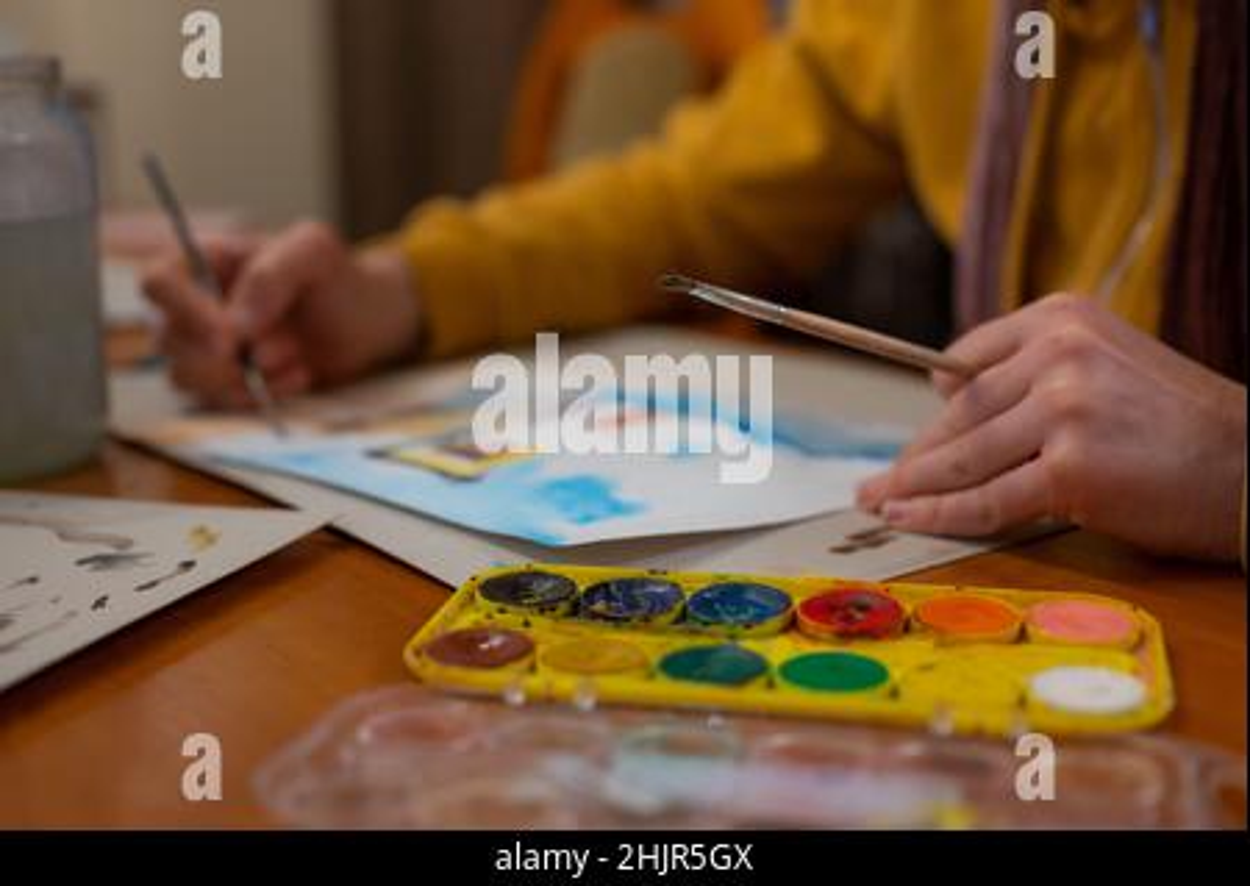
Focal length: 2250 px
Query: In this picture, how far from the camera is the watercolor painting on paper?
Result: About 30.4 inches.
Query: Looking at this picture, how long is the watercolor palette?
Result: Maybe 8.3 inches.
